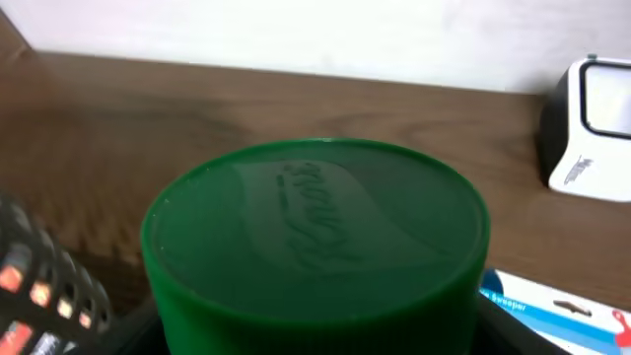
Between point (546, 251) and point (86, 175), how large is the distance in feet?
1.812

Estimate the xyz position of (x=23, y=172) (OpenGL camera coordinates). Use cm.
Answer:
(-39.4, 0.6, -42.2)

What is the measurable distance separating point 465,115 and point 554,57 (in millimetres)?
125

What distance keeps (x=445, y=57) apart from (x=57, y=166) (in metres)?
0.544

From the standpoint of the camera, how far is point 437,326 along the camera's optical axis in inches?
2.53

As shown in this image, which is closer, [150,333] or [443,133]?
[150,333]

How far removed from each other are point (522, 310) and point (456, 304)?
0.940ft

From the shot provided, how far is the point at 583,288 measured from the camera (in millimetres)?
301

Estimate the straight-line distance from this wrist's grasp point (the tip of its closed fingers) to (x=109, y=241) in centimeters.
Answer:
34.1

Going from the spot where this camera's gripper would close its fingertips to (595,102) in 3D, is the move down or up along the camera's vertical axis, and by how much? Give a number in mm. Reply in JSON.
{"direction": "up", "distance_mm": 112}

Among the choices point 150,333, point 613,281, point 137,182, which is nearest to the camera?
point 150,333

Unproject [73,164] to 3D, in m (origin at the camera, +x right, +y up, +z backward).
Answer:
(-0.332, 0.017, -0.429)

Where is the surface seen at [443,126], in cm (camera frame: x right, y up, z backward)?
(17.2, 6.9, -44.0)

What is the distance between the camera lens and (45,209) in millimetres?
379

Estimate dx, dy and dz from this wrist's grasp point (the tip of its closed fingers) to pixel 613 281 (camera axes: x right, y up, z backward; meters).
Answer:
(0.284, -0.067, -0.209)

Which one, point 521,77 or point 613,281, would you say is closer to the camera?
point 613,281

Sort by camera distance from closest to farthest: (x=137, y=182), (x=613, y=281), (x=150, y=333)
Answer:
(x=150, y=333) → (x=613, y=281) → (x=137, y=182)

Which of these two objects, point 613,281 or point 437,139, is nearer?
point 613,281

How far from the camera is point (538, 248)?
331 millimetres

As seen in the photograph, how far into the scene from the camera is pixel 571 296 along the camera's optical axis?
0.296 meters

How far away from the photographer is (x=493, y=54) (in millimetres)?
417

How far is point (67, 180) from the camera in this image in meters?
0.409

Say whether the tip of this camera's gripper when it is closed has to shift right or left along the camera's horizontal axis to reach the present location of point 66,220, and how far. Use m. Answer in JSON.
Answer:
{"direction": "left", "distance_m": 0.291}

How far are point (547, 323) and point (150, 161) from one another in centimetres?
47.7

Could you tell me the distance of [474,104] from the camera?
467 millimetres

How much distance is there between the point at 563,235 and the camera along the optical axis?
34.0 centimetres

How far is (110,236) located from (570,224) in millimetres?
507
